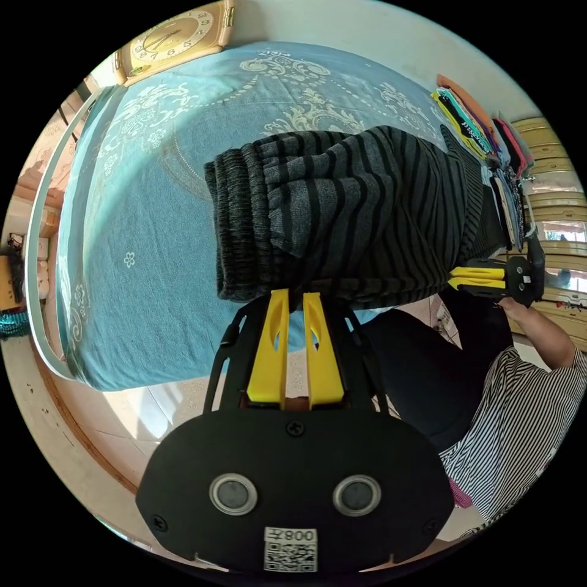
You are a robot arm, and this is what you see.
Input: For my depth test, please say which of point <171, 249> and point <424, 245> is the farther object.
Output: Point <424, 245>.
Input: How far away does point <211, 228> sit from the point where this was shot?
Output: 10.3 inches.
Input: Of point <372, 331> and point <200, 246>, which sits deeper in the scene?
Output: Point <372, 331>.
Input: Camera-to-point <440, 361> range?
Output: 11.2 inches.
